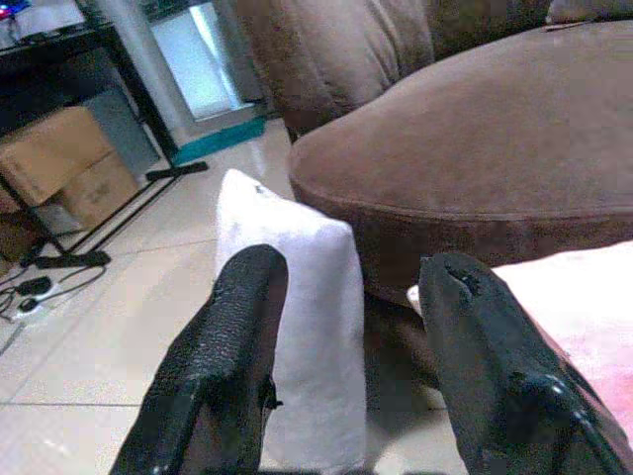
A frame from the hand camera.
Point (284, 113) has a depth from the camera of 0.615m.
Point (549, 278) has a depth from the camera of 0.280m.
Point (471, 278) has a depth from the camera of 0.079m.
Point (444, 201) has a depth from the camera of 0.381m.
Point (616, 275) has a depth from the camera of 0.264m.
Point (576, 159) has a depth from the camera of 0.333m.
